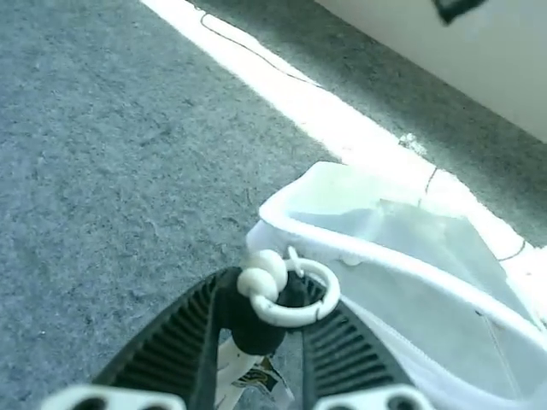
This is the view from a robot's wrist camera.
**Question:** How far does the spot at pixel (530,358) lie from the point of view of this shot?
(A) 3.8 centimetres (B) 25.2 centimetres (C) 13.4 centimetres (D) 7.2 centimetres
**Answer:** B

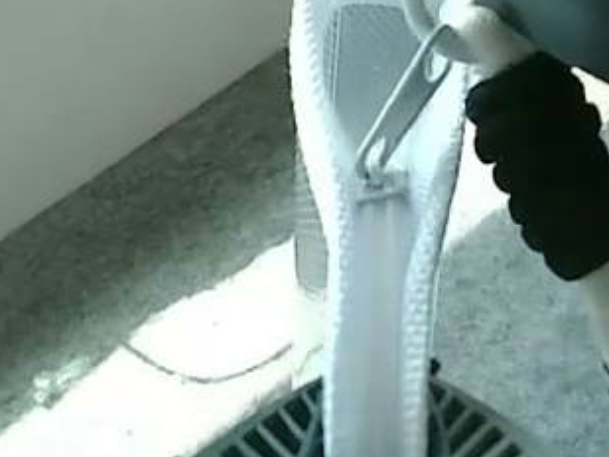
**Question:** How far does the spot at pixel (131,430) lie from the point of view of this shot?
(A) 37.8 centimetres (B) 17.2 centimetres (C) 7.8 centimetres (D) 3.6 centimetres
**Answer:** A

